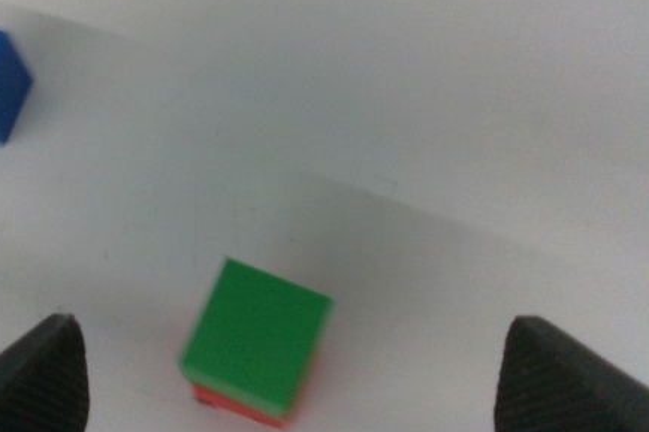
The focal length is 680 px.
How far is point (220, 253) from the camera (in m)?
0.393
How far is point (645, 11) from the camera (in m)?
0.479
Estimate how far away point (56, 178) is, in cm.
40.8
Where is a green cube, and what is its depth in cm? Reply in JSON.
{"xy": [248, 349], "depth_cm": 27.1}
